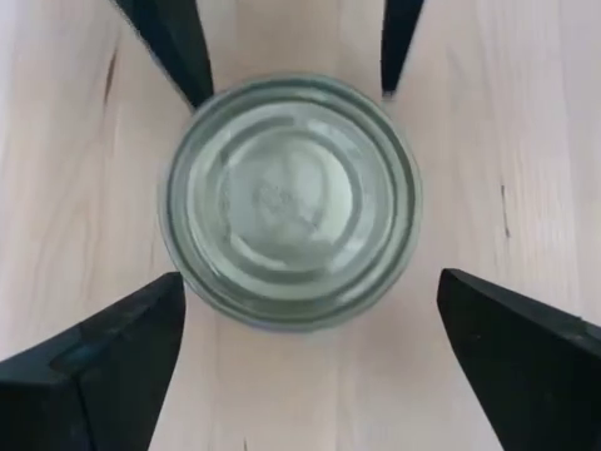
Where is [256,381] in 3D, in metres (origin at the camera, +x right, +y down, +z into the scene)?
(-0.017, 0.058, 0.152)

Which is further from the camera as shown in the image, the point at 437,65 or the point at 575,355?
the point at 437,65

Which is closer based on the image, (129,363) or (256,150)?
(129,363)

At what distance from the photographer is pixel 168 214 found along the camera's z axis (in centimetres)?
10.7

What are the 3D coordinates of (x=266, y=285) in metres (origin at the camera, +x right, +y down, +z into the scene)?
(-0.009, 0.015, 0.105)

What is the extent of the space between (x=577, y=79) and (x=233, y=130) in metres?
0.149

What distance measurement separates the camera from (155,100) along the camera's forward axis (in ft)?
0.542

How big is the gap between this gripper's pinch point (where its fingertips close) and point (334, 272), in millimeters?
10

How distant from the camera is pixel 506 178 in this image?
0.167 meters

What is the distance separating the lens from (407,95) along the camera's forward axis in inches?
6.68

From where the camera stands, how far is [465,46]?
0.174 meters

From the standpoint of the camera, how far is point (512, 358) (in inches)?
3.18

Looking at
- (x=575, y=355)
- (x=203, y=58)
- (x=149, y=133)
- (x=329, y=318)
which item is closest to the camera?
(x=575, y=355)

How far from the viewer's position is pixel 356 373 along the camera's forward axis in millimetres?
154

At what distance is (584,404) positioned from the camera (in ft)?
0.214

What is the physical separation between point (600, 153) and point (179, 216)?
16.5 cm

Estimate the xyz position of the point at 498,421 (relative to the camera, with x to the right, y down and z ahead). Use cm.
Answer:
(4.0, 4.0, 8.6)

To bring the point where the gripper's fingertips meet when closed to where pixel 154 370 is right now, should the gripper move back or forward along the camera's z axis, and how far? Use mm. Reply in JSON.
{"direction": "back", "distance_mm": 25}

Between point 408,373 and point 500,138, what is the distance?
0.099 meters

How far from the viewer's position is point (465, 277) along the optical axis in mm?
101

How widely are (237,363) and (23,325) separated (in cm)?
8.5

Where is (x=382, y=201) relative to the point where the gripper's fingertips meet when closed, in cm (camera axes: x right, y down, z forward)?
(1.9, -2.5, 0.0)

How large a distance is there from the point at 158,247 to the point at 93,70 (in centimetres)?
8.2

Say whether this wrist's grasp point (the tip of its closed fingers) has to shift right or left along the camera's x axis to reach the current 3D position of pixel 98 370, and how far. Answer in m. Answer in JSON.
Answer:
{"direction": "left", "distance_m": 0.035}

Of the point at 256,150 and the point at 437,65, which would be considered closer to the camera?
the point at 256,150

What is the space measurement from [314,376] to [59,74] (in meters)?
0.163

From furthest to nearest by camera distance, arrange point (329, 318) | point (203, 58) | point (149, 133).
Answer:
point (149, 133)
point (203, 58)
point (329, 318)
